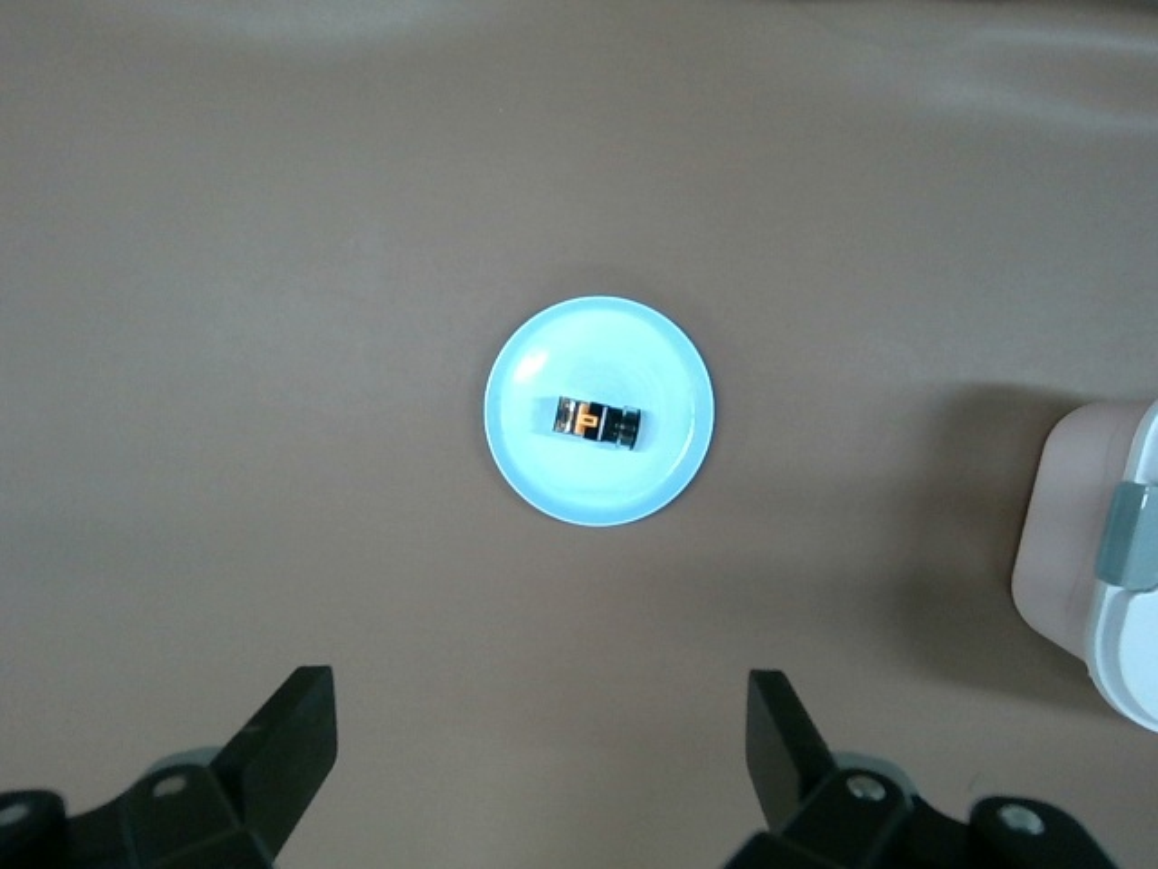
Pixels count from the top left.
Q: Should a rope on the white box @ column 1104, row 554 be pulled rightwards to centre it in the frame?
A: no
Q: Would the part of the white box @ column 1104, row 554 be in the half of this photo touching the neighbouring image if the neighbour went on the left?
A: no
